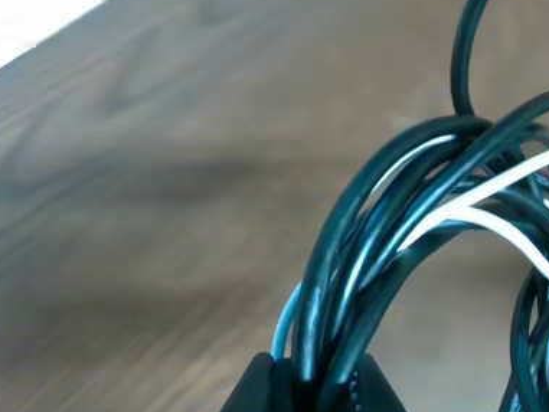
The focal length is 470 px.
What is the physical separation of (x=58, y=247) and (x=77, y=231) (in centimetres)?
1.7

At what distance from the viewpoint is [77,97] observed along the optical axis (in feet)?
1.392

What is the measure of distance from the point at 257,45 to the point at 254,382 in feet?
1.396

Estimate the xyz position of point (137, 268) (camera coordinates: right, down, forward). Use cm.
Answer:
(-9.9, 4.6, 35.2)

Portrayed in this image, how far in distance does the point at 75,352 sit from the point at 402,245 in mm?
296

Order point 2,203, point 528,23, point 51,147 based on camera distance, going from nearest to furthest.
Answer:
1. point 2,203
2. point 51,147
3. point 528,23

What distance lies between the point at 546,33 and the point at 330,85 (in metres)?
0.260

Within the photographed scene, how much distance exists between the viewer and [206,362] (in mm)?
322

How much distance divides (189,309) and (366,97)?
0.249m

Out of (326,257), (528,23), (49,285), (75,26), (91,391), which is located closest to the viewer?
(326,257)

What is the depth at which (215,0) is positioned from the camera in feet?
1.604

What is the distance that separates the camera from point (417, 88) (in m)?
0.443

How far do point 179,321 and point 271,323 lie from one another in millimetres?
65

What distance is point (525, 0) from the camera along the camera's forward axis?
512mm

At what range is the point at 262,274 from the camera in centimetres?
35.2

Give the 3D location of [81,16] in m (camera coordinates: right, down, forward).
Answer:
(-0.184, -0.182, 0.469)

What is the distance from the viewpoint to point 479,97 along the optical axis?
1.447 feet

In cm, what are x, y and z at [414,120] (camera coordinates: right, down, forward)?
(13.0, -7.9, 42.5)

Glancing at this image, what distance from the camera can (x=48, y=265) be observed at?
35.2 cm

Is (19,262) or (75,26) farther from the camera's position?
(75,26)

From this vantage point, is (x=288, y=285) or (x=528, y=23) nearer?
(x=288, y=285)

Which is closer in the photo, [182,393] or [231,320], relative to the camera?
[182,393]

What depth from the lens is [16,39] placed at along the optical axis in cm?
43.3
